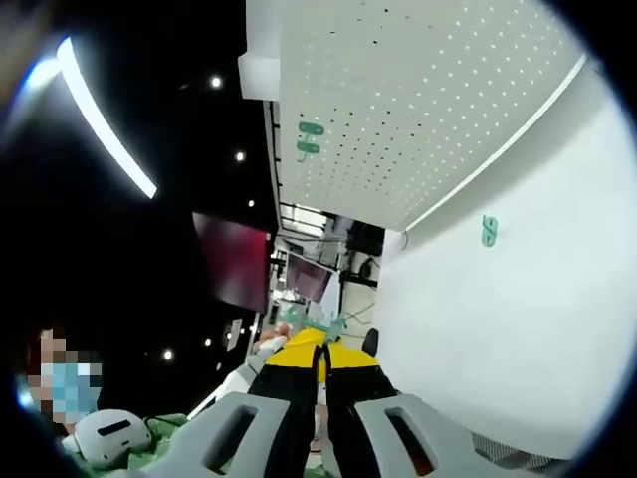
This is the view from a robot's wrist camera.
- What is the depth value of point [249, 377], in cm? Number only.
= 19.0
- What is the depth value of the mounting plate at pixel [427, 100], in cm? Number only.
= 21.0
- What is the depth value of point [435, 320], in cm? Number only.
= 34.2
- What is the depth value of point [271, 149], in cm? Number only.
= 419.8
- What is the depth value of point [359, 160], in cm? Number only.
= 37.4
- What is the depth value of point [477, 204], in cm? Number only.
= 29.3
